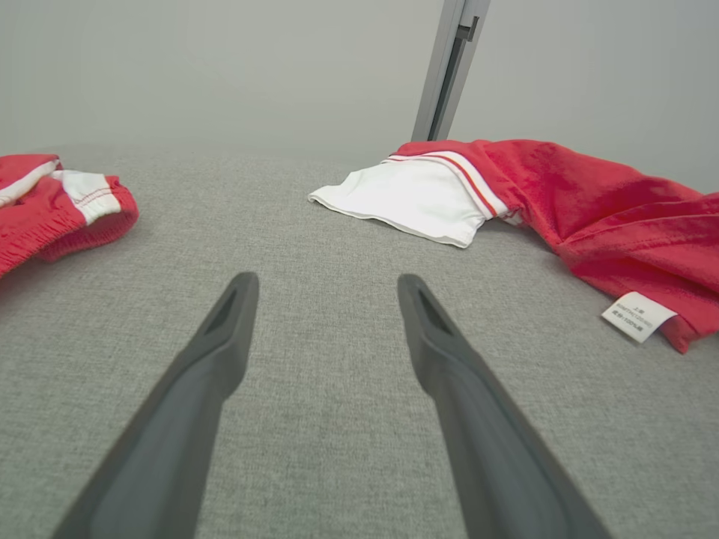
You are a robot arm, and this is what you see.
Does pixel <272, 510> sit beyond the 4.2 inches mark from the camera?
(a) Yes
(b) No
a
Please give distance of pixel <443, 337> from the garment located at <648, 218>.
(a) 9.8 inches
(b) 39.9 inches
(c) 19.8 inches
a
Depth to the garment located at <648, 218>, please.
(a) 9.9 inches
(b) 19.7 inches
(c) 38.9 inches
a
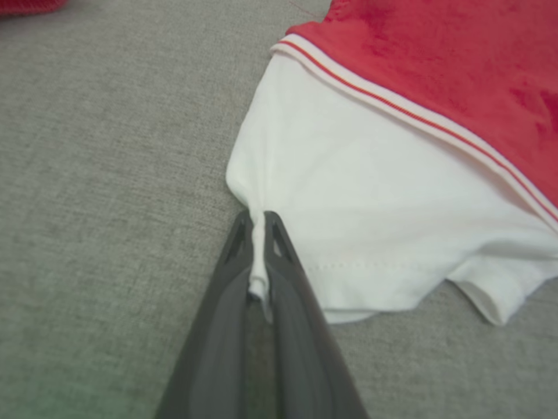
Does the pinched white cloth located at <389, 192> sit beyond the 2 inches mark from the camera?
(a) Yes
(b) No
a
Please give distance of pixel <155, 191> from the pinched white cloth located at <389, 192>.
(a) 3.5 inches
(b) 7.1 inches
a
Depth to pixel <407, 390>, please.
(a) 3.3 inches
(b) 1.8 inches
a
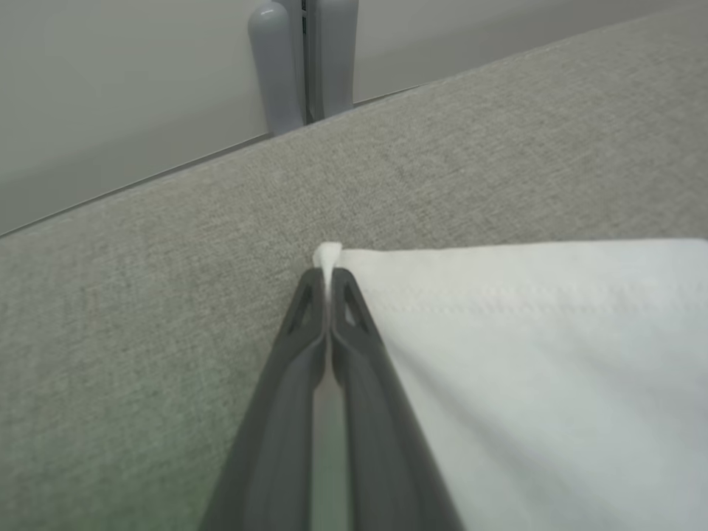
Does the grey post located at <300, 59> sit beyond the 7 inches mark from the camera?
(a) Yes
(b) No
a
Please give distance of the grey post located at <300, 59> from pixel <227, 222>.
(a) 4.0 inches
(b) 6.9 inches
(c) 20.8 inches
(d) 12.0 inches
d
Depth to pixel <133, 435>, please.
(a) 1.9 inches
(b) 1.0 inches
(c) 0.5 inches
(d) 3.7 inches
d
